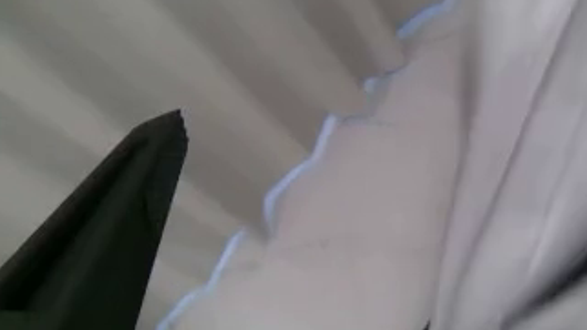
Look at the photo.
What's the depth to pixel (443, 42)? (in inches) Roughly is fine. 61in
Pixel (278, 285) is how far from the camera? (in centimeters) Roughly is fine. 141cm
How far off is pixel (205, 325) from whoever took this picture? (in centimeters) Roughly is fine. 146cm
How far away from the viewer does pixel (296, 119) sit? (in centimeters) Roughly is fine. 150cm
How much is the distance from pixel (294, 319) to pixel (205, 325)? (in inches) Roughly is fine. 10in
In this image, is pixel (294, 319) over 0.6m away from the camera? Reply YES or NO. YES
